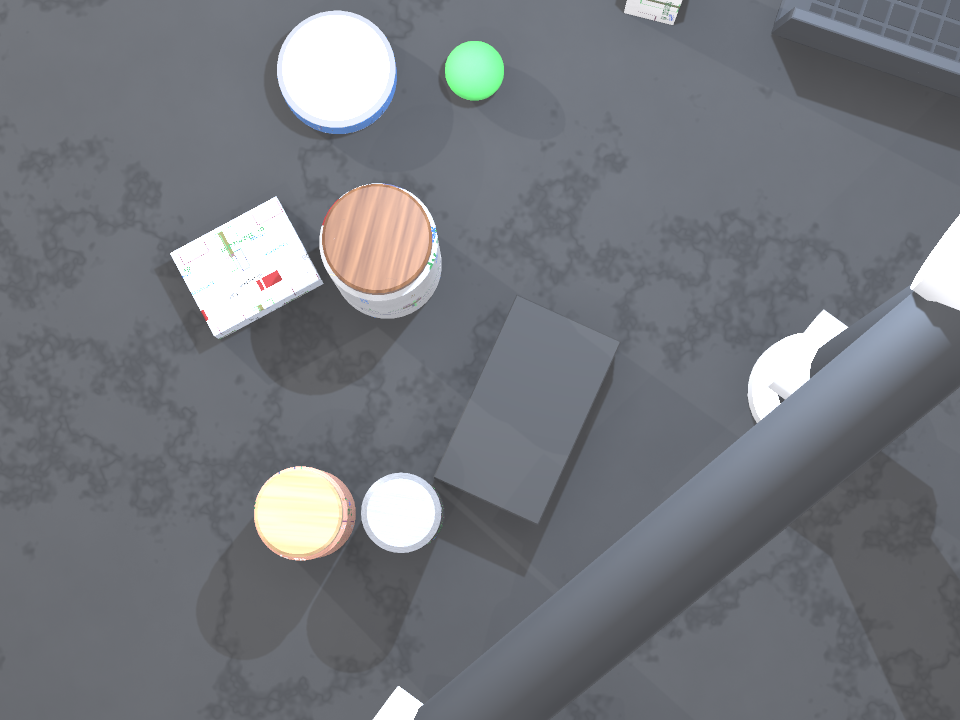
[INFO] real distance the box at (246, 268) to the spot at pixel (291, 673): 0.29 metres
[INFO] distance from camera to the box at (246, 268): 1.55 metres
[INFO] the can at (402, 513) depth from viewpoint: 1.43 metres
